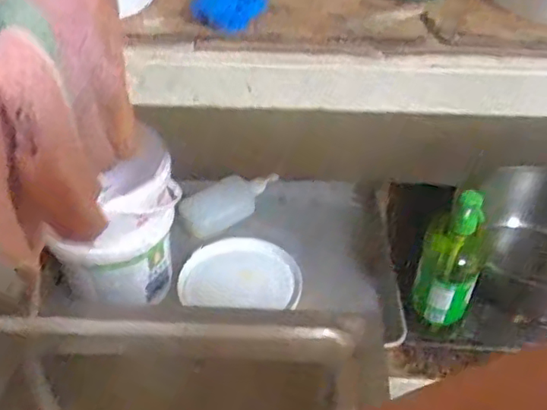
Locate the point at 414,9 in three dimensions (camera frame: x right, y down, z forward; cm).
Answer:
(14.9, -20.7, 63.9)

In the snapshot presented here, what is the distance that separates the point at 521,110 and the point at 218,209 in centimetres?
64.9

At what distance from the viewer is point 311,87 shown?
1.923 feet

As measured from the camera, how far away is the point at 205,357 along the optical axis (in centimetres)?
80.7

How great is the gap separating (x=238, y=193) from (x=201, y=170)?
83 mm

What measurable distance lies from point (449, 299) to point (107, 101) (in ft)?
2.161

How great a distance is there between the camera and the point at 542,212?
1086 mm

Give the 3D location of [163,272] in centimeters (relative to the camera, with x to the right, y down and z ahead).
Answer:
(-17.5, 10.9, 96.0)

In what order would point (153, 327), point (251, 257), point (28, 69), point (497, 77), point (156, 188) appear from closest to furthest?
point (28, 69) < point (497, 77) < point (153, 327) < point (156, 188) < point (251, 257)

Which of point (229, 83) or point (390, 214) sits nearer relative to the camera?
point (229, 83)

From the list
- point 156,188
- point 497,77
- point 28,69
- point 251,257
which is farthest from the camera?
point 251,257

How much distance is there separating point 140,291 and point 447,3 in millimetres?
617

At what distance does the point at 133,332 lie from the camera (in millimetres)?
796

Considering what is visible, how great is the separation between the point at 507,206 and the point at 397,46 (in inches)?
24.07

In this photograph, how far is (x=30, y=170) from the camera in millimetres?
305

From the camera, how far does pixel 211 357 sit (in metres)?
0.805

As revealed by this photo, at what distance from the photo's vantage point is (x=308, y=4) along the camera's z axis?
2.104 ft

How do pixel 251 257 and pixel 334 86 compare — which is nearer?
pixel 334 86

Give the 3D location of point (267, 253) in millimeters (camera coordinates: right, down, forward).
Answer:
(-10, 85, 1061)

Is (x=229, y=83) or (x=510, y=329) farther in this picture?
(x=510, y=329)

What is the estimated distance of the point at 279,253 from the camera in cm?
106.5

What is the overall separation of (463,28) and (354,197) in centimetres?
58.0

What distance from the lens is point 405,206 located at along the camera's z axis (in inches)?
43.68
